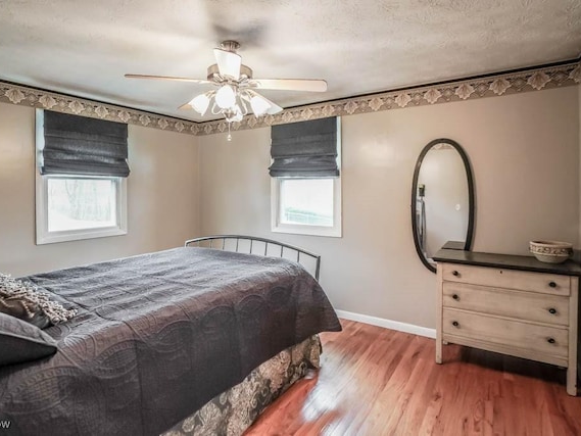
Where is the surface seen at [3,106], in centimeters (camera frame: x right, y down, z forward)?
(-250, -97, 297)

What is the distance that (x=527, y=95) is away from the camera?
9.27 feet

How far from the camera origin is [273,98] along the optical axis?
12.0 feet

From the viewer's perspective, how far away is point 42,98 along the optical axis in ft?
10.5

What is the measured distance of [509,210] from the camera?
2913 millimetres

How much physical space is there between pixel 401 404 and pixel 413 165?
203 centimetres

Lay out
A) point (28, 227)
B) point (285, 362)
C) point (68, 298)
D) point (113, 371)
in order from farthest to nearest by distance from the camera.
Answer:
point (28, 227) → point (285, 362) → point (68, 298) → point (113, 371)

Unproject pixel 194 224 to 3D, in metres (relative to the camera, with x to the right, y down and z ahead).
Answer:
(-1.33, 0.08, 4.78)

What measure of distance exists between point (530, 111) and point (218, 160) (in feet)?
11.0

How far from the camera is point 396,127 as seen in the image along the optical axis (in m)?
3.37

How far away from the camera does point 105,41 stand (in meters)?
2.24

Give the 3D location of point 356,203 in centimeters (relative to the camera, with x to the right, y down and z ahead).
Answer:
(68, -15, 362)

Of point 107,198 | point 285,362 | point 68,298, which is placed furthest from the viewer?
point 107,198

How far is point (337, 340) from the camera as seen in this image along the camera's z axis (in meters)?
3.20

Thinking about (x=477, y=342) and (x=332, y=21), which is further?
(x=477, y=342)

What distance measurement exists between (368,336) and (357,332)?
12 centimetres

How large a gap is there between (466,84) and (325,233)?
1.90 meters

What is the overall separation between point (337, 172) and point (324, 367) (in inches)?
75.2

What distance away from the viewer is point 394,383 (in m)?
2.47

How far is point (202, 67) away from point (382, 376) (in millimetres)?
2710

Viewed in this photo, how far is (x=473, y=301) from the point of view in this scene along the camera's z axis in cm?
264

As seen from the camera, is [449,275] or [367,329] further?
[367,329]
